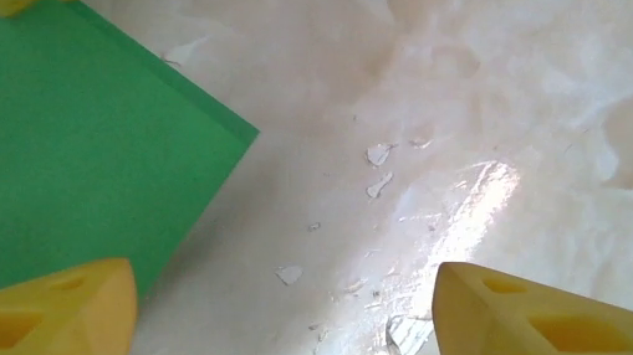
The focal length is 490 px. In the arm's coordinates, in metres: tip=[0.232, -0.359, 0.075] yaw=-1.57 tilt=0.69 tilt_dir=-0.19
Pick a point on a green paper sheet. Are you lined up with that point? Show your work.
Green paper sheet: pixel (55, 149)
Spot straight below the gripper: (253, 258)
Gap right in the image ≈ -0.054 m
Gap up in the image ≈ 0.029 m
Image right, in the arm's axes = (cos(yaw), sin(yaw)) = (cos(-1.57), sin(-1.57)) = (0.001, -1.000)
Image up, in the arm's axes = (-sin(yaw), cos(yaw)) = (1.000, 0.001)
Move = gap right · image right + gap up · image up = -0.054 · (0.001, -1.000) + 0.029 · (1.000, 0.001) = (0.029, 0.054) m
Goal = tip + move = (0.232, -0.359) + (0.029, 0.054) = (0.261, -0.305) m
Distance to move = √(0.029² + 0.054²) = 0.061 m
Lined up (within 0.02 m)? 0.061 ≥ 0.02, so no
